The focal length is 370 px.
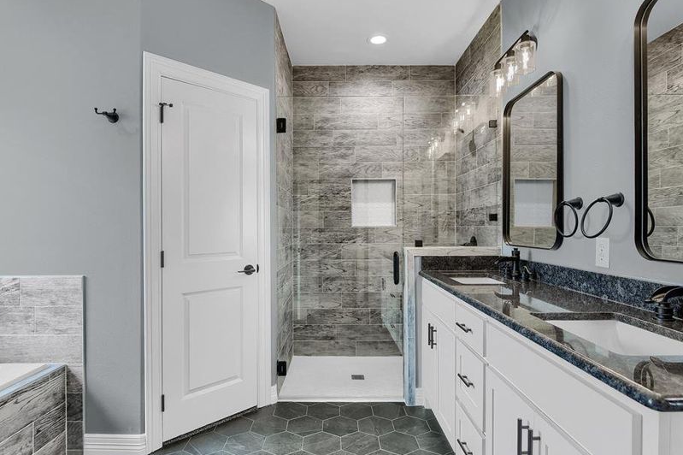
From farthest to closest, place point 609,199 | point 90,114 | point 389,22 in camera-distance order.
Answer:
1. point 389,22
2. point 90,114
3. point 609,199

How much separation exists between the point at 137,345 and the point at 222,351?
52cm

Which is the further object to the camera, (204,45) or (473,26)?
(473,26)

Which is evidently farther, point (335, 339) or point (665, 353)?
point (335, 339)

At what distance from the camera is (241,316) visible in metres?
2.42

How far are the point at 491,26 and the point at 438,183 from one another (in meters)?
1.24

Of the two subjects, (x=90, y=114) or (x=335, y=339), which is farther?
(x=335, y=339)

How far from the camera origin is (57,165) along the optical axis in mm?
1960

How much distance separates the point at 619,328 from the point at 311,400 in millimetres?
1985

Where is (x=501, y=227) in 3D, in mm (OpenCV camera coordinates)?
(1089, 2, 2543)

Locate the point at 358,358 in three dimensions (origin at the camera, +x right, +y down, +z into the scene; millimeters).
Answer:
(143, 1125, 3158)

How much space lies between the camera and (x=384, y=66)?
3525mm

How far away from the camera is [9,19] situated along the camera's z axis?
1.94m

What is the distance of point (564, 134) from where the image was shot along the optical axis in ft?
6.31

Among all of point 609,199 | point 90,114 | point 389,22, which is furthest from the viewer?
point 389,22

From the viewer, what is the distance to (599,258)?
1622 mm

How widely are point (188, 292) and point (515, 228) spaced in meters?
2.08

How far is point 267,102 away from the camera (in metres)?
2.55

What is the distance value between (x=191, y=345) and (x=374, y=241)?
172cm

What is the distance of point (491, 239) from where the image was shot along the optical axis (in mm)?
2724

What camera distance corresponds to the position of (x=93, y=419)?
1.98 m

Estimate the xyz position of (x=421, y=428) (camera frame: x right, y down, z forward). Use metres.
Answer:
(0.49, 1.24, 2.28)

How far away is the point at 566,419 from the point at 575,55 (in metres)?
1.65
